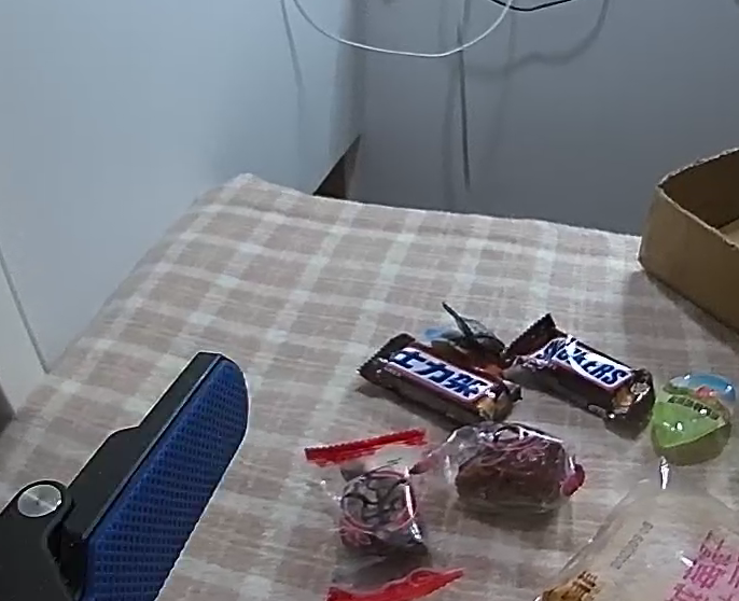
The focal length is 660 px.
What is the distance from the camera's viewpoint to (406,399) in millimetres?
347

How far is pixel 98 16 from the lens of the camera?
355 millimetres

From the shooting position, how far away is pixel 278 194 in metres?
0.508

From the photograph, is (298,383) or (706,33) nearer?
(298,383)

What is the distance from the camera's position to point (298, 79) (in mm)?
671

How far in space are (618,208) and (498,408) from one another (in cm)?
61.7

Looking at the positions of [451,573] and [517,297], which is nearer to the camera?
[451,573]

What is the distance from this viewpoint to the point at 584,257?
1.418 ft

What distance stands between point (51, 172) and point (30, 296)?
71 millimetres

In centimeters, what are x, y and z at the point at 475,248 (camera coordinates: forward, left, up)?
(44.7, -7.2, 3.5)

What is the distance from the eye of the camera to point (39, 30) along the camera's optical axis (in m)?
0.312

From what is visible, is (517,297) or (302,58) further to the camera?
(302,58)

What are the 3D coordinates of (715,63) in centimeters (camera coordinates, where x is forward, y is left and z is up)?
(69.4, -42.0, 28.5)

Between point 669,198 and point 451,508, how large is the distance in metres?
0.227

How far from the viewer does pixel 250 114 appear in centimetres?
58.4

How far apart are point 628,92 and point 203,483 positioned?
793 mm

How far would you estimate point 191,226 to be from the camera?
1.571 ft

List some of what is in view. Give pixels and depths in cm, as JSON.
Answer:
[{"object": "dark crumpled wrapper", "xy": [468, 323], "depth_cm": 34.7}, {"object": "round green jelly cup", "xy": [688, 420], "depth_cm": 29.4}]
